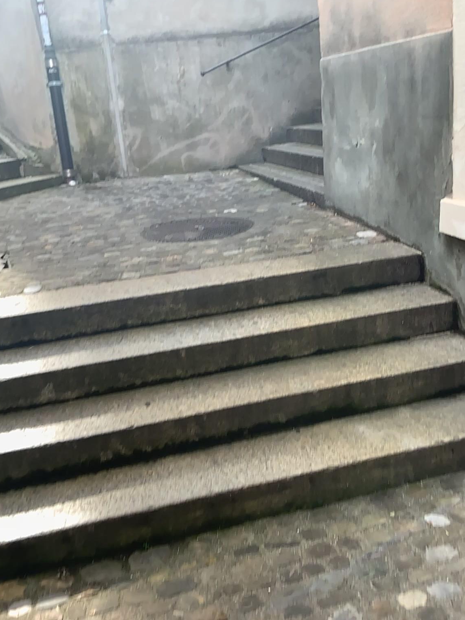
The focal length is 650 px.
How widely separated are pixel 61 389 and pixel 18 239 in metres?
1.76

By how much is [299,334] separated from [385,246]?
810 mm

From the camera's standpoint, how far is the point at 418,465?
2.44 metres

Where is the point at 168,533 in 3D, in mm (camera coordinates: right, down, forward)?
(-216, 756, 2260)

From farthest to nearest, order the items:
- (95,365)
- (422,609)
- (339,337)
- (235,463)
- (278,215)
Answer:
(278,215) > (339,337) > (95,365) > (235,463) > (422,609)

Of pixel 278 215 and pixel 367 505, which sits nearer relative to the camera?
pixel 367 505

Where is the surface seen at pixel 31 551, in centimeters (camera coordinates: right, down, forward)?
(-66, 79, 219)

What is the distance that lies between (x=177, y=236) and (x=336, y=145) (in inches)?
47.2

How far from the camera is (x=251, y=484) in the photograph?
7.63ft

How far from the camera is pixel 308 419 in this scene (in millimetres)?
2616

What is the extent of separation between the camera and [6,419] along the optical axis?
8.40 feet

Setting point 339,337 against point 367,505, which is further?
point 339,337

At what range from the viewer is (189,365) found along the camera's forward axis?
277 centimetres

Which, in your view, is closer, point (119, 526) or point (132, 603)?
point (132, 603)

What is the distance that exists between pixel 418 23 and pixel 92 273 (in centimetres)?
193

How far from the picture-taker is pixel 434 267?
3.16m

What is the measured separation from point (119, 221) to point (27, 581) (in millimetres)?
2661

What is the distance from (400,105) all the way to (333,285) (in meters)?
0.99

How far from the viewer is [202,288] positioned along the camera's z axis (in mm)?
2991

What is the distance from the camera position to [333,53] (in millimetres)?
3885

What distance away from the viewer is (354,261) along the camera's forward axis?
3.17m

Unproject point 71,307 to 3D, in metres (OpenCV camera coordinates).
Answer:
(-0.71, -0.01, 2.91)

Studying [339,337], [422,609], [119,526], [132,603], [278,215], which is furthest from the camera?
[278,215]
